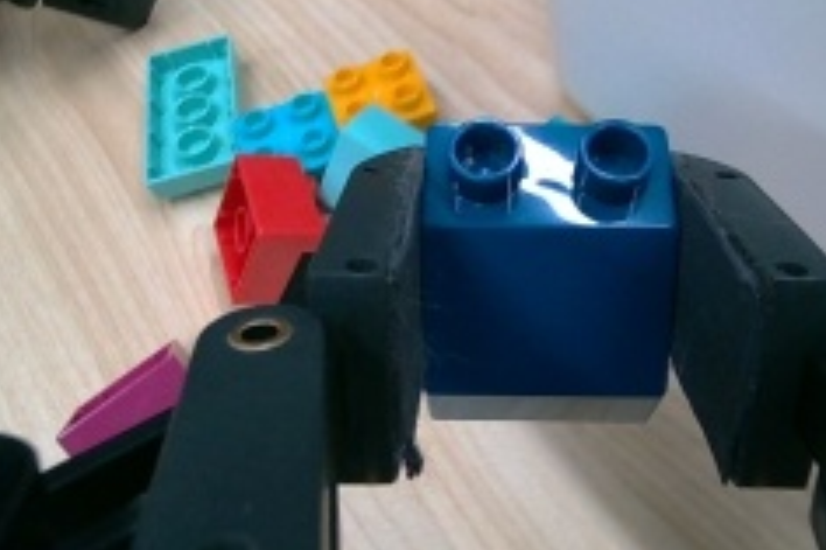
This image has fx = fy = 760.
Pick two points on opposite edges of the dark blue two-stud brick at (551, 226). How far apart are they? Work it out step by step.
Real size ≈ 4.2 cm
Endpoints: (551, 120), (551, 418)
Size in pixels = 418 - 120 = 298 px
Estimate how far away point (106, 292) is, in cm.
23.7
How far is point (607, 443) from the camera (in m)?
0.19
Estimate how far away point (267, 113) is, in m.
0.24
